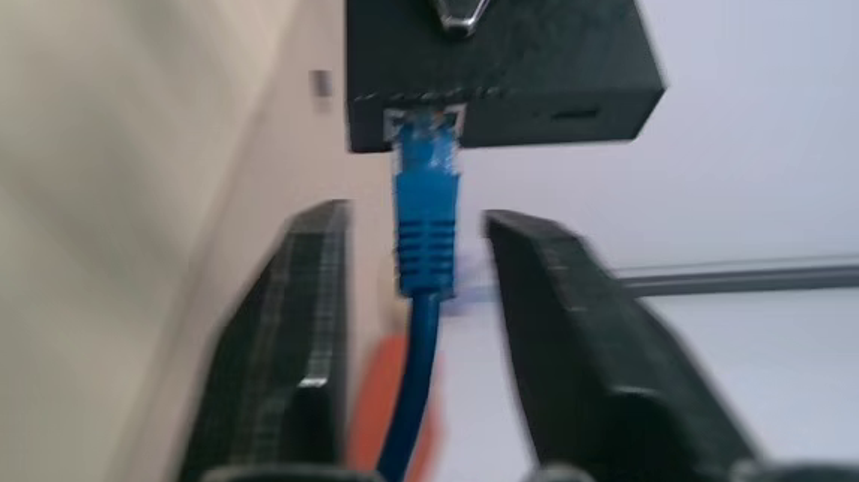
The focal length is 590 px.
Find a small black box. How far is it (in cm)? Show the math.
Location: (557, 68)
Endpoints: (346, 41), (642, 27)
Apparent span = √((642 − 346)² + (41 − 27)²) = 296 px
Real span ≈ 5.7 cm
Depth = focal length × real span ÷ apparent span = 590 × 5.7 ÷ 296 = 11.4 cm
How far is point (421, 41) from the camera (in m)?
0.11
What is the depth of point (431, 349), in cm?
9.4
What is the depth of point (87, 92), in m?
0.25
